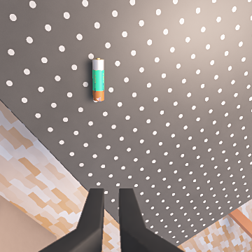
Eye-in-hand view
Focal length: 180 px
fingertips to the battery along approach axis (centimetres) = 13.7
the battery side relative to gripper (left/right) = left
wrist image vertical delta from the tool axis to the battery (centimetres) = 7.2 up
